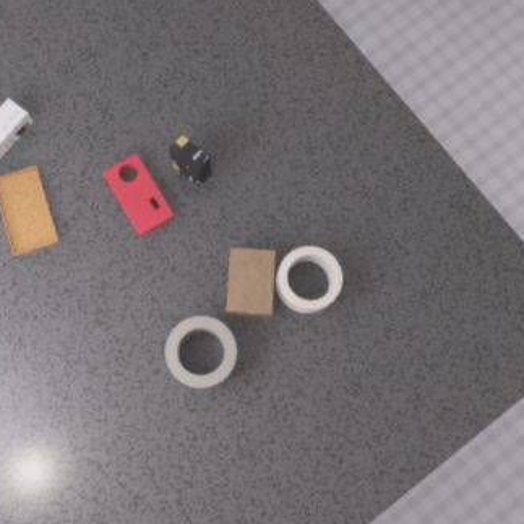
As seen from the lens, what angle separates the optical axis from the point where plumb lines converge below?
12 deg

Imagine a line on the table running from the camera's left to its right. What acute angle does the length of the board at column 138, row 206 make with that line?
58 deg

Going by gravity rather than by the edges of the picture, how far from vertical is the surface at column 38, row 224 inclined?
90 deg

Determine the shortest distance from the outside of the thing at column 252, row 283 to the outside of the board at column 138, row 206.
11cm

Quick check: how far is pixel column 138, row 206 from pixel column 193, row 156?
13cm

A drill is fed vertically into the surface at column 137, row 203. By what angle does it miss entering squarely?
0 deg

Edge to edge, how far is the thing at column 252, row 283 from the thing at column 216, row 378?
2cm

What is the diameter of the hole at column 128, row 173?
3cm

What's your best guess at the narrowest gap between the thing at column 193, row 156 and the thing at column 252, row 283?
13cm

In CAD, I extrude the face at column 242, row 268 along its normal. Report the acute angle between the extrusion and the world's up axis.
0 deg

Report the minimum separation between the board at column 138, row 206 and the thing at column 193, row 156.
4cm

